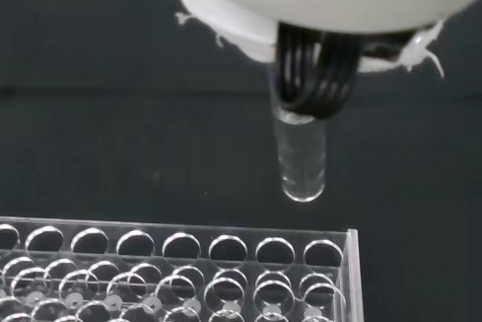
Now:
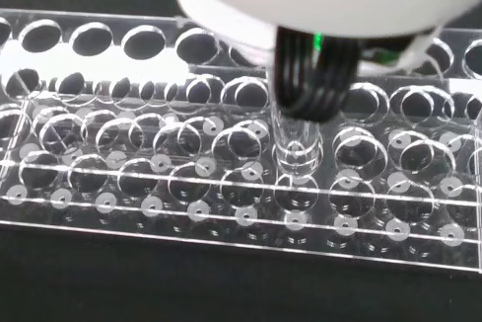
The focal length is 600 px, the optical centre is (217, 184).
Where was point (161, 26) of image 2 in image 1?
[61, 228]
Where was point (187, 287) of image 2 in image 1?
out of view
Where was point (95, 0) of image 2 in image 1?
[14, 190]
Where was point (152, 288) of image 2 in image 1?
out of view
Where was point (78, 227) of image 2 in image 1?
out of view
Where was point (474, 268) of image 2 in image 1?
out of view
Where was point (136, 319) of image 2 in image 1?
out of view
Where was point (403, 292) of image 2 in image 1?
out of view
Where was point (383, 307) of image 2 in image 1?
out of view
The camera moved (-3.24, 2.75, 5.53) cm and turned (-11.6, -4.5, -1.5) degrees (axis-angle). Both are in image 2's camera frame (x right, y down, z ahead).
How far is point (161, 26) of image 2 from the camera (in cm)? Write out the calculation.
Match in image 1: (61, 228)
Lens distortion: small
With the camera's turn undone = (61, 228) rotated by (11.6, 4.5, 1.5) degrees = (110, 103)
Shift in y = 103 - 26 = 77 px
Pixels from centre = 103 - 184 = -81 px
Depth = (focal length * move down - pixels from centre * move ahead) / shift = (600 * 2.75 - (-81) * 5.53) / 77 = (1650 - (-447.93)) / 77 = 2097.93 / 77 = 27.2 cm
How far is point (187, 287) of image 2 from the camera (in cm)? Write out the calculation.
Match in image 1: out of view, so can't triangulate
Estimated depth ~ 28.4 cm
